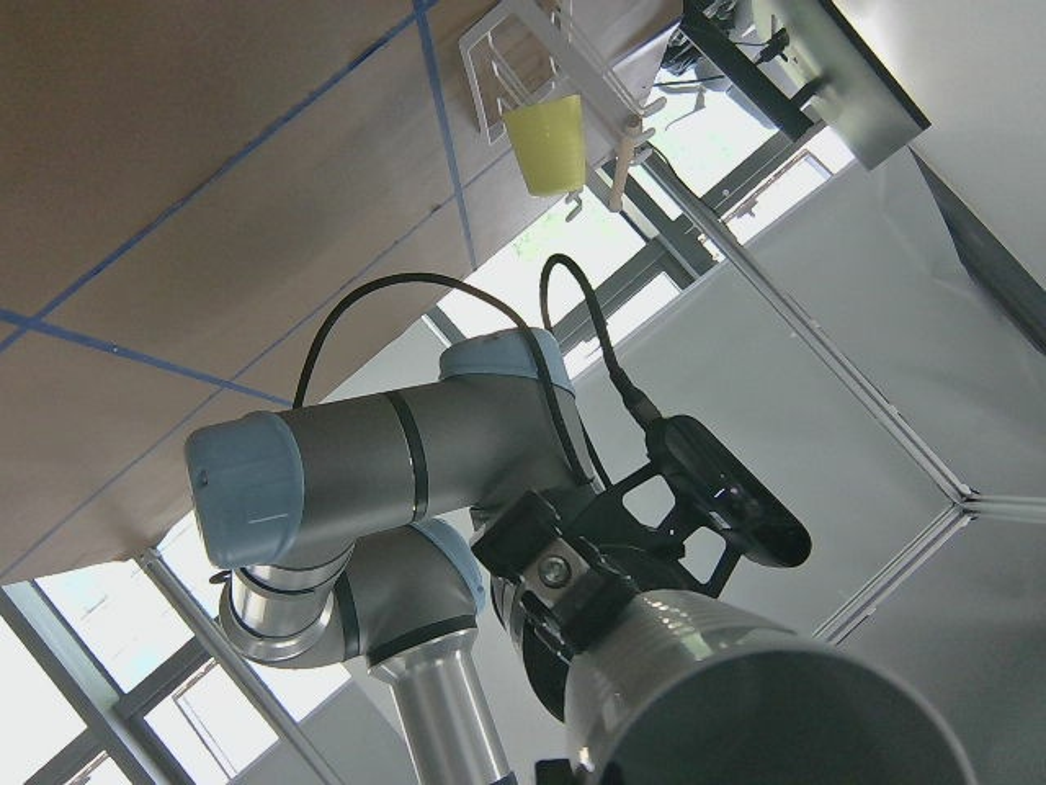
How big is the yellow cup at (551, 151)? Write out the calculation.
Actual size: about 8.0 cm
Edges: (540, 104), (562, 191)
Size in the image = sqrt((562 - 540)^2 + (191 - 104)^2) = 90 px
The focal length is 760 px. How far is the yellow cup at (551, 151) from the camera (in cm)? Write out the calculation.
Depth = focal length * actual size / size in the image = 760 * 8.0 / 90 = 67.6 cm
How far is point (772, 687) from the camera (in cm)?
19.2
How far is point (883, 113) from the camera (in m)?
0.987
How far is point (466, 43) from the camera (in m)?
0.706
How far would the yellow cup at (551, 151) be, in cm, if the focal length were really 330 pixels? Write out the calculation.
Depth = focal length * actual size / size in the image = 330 * 8.0 / 90 = 29.3 cm
